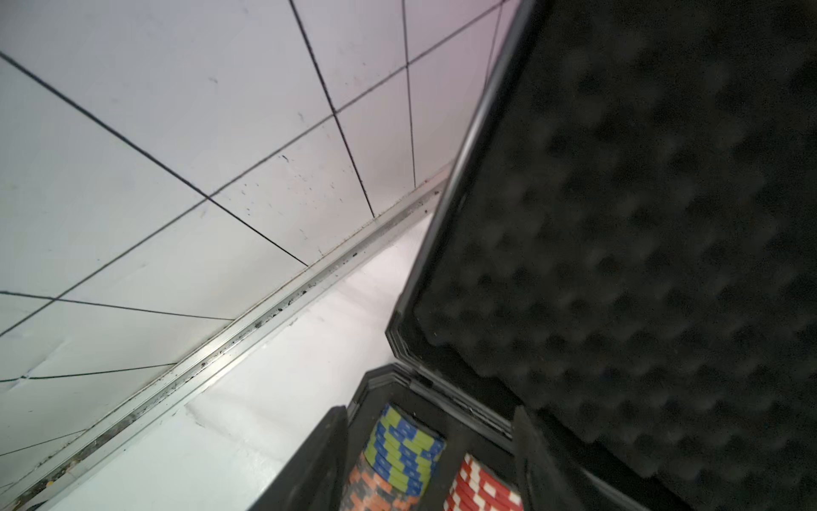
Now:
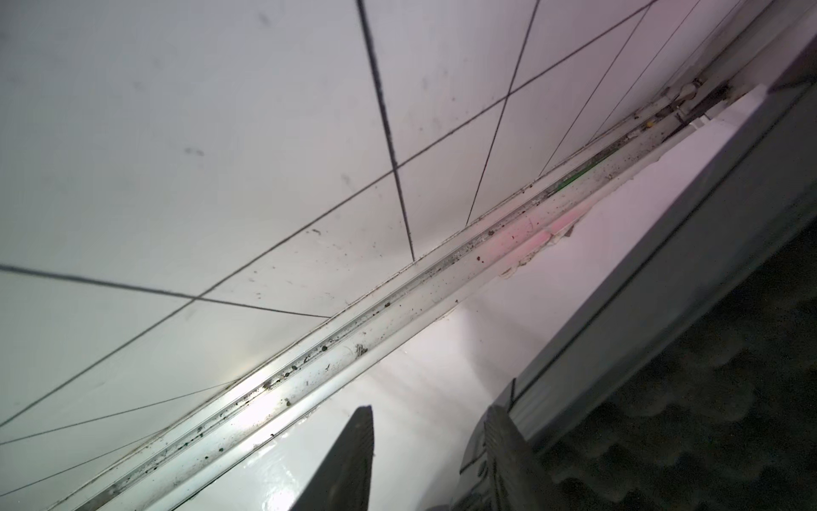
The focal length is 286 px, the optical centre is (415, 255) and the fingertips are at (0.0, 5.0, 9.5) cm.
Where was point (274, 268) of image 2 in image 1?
[258, 186]
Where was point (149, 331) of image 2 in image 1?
[176, 221]
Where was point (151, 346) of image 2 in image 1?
[178, 239]
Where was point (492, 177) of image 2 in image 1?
[422, 140]
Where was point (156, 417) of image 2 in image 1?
[173, 339]
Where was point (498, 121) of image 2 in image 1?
[407, 86]
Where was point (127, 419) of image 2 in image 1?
[156, 323]
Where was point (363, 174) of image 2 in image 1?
[312, 114]
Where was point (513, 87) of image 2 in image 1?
[410, 59]
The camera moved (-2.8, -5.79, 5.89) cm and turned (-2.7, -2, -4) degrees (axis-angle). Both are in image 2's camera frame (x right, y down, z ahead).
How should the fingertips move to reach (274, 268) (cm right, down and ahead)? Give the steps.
Match in image 1: (258, 186)
Lens distortion: small
Corrected for the turn = (258, 186) rotated by (2.7, 2, 4) degrees = (274, 163)
Parallax in y = 163 - 268 = -105 px
Pixels from centre = 163 - 255 = -92 px
Depth = (focal length * move down - pixels from centre * move ahead) / parallax = (286 * (-5.79) - (-92) * 5.89) / (-105) = (-1655.94 - (-541.88)) / (-105) = -1114.06 / (-105) = 10.6 cm
Right of the camera = (x - centre x) * depth / focal length = (274 - 415) * 10.6 / 286 = -5.2 cm
Down from the camera = (y - centre y) * depth / focal length = (268 - 255) * 10.6 / 286 = 0.5 cm
Offset = (right, down, depth) - fingertips = (-5.2, 0.5, 10.6) - (0.0, 5.0, 9.5) = (-5.2, -4.5, 1.1) cm
Between the fingers? no
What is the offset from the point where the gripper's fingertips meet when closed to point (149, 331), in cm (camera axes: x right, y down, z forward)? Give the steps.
Match in image 1: (176, 221)
Lens distortion: small
Corrected for the turn = (176, 221) rotated by (2.7, 2, 4) degrees = (194, 192)
Parallax in y = 192 - 331 = -139 px
Pixels from centre = 192 - 255 = -63 px
Depth = (focal length * move down - pixels from centre * move ahead) / parallax = (286 * (-5.79) - (-63) * 5.89) / (-139) = (-1655.94 - (-371.07)) / (-139) = -1284.87 / (-139) = 9.2 cm
Right of the camera ≈ -8.6 cm
Down from the camera ≈ 2.3 cm
Offset = (right, down, depth) - fingertips = (-8.6, 2.3, 9.2) - (0.0, 5.0, 9.5) = (-8.6, -2.7, -0.3) cm
Between the fingers? no
